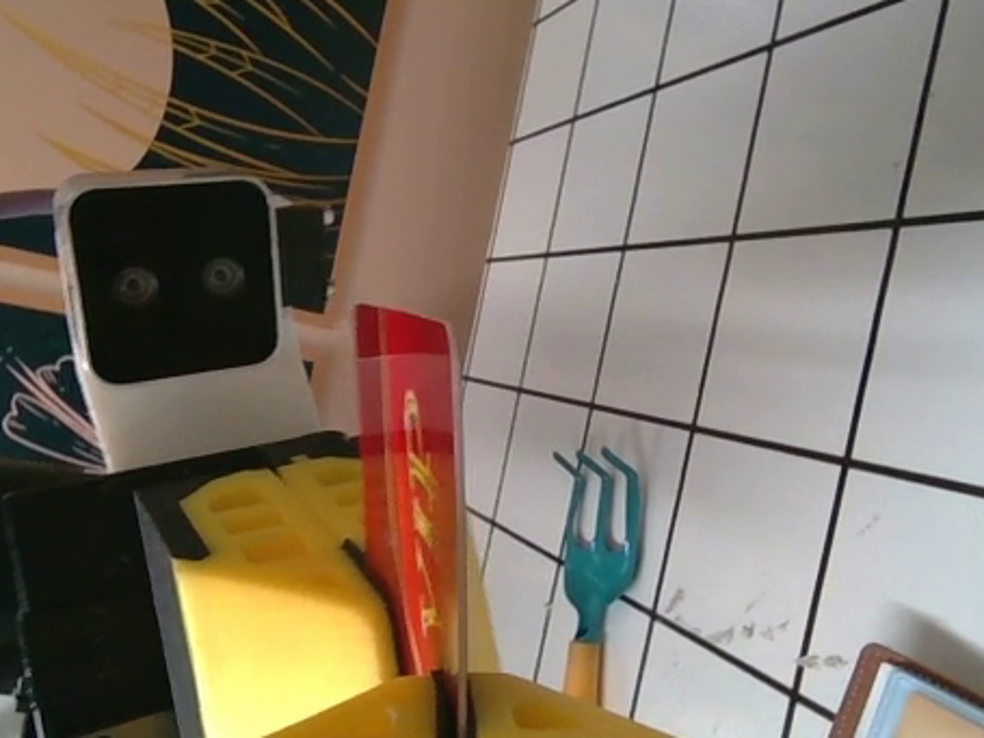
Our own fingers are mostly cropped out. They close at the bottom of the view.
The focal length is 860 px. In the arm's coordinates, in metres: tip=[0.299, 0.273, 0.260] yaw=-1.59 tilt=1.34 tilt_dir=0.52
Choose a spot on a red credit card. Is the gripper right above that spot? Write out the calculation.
Red credit card: pixel (407, 369)
Spot straight below the gripper: right of the picture
Error right in the picture ≈ 0.010 m, ignoring height (the point only appears left of the landing spot because of the viewpoint)
Error up in the picture ≈ 0.037 m
Picture right, in the arm's axes = (cos(yaw), sin(yaw)) = (cos(-1.59), sin(-1.59)) = (-0.019, -1.000)
Picture up, in the arm's axes = (-sin(yaw), cos(yaw)) = (1.000, -0.019)
Move = error right * picture right + error up * picture up = 0.010 * (-0.019, -1.000) + 0.037 * (1.000, -0.019) = (0.037, -0.011) m
Target = tip + move = (0.299, 0.273) + (0.037, -0.011) = (0.336, 0.262) m
Length of the move = sqrt(0.037^2 + (-0.011)^2) = 0.039 m
Lined up (within 0.02 m)? 0.039 >= 0.02, so no
